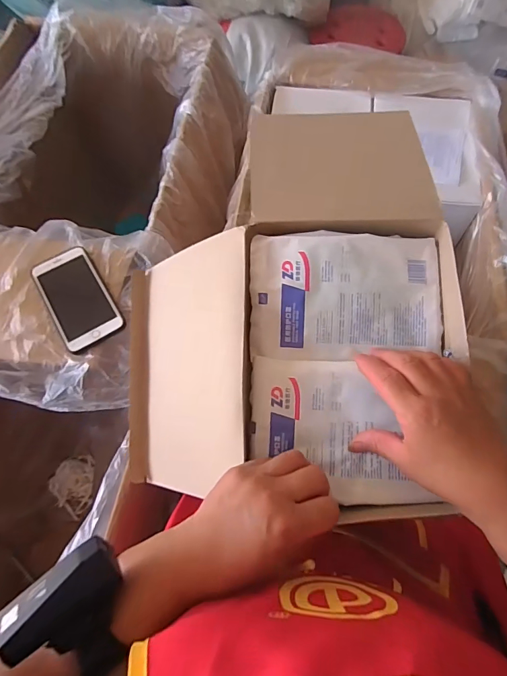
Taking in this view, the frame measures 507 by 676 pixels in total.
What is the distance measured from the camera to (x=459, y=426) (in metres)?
0.279

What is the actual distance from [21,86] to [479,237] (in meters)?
0.918

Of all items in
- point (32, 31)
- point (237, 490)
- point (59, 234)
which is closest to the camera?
point (237, 490)

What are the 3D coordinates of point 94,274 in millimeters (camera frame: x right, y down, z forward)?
(-223, -92, 590)

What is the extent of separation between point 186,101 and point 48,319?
0.493 m

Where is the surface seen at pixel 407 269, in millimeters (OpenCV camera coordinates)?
(155, -68, 367)

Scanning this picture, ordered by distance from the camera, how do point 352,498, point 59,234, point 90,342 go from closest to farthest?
point 352,498 → point 90,342 → point 59,234

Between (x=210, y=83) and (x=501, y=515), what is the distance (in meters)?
0.874

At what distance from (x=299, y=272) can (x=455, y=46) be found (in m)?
1.528

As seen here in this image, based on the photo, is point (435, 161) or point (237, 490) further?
point (435, 161)

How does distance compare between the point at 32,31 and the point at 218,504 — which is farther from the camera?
the point at 32,31

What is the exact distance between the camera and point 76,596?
0.263 metres

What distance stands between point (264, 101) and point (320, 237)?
514 millimetres

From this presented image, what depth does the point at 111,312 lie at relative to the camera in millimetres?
558

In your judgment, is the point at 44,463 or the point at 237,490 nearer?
the point at 237,490

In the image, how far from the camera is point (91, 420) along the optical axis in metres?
1.118

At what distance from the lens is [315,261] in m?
0.372

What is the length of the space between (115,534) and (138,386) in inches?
6.78

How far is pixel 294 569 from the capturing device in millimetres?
338

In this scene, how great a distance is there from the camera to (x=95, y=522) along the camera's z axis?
47.6 centimetres

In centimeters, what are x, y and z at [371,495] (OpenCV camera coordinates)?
(10.8, 14.1, 34.1)

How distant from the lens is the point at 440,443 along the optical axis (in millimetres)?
276

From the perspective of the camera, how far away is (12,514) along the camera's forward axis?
90.8 cm
